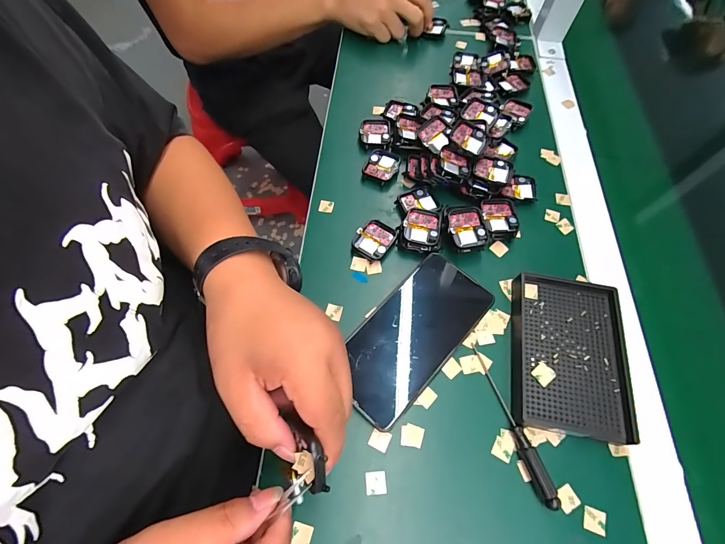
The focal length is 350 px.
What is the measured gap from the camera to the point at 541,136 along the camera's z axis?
442 millimetres

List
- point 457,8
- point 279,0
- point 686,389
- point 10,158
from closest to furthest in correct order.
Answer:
1. point 10,158
2. point 279,0
3. point 457,8
4. point 686,389

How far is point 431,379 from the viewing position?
1.005 ft

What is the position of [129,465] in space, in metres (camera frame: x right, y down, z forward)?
(-0.149, 0.124, 0.222)

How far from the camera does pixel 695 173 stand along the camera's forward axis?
2.422 ft

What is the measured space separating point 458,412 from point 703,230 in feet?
3.020

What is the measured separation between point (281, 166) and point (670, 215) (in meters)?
0.936

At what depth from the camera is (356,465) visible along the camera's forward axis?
0.918 feet

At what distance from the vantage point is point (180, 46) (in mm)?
541

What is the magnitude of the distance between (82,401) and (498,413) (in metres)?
0.296

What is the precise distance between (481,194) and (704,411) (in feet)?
3.329

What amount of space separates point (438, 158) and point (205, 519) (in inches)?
14.45

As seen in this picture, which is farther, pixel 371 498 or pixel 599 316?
pixel 599 316

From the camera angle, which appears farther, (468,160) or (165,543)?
(468,160)

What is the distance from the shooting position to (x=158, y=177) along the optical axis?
0.309 meters

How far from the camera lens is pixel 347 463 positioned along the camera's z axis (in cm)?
28.0

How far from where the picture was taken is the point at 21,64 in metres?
0.175

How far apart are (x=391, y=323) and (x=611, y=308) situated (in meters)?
0.210

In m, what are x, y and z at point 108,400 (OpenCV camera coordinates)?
(-0.152, 0.077, 0.208)

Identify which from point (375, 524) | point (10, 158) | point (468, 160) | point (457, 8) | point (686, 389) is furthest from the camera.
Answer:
point (686, 389)

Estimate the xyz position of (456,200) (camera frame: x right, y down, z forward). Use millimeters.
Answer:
(106, -80, 390)

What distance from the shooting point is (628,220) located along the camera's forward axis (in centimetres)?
88.6
